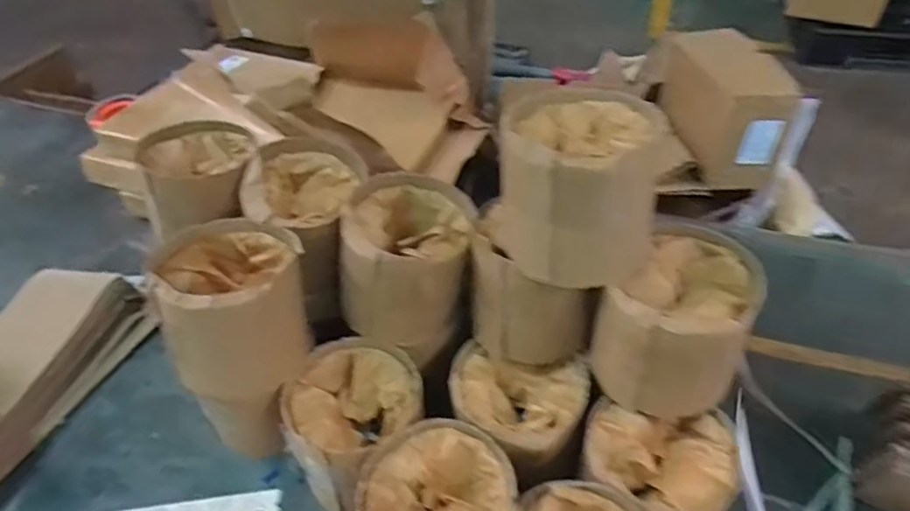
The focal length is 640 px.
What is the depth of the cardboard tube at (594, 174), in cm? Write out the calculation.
Opposite edges: (583, 88), (583, 288)
True span ≈ 15.9 cm
Span in pixels = 288 - 88 = 200 px
Depth = focal length * true span / span in pixels = 640 * 15.9 / 200 = 50.9 cm
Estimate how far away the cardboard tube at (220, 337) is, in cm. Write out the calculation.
Opposite edges: (219, 219), (247, 456)
True span ≈ 22.5 cm
Span in pixels = sqrt((247 - 219)^2 + (456 - 219)^2) = 239 px
Depth = focal length * true span / span in pixels = 640 * 22.5 / 239 = 60.3 cm
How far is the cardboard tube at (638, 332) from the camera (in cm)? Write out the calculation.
Opposite edges: (708, 227), (635, 411)
True span ≈ 16.7 cm
Span in pixels = sqrt((708 - 635)^2 + (411 - 227)^2) = 198 px
Depth = focal length * true span / span in pixels = 640 * 16.7 / 198 = 54.0 cm
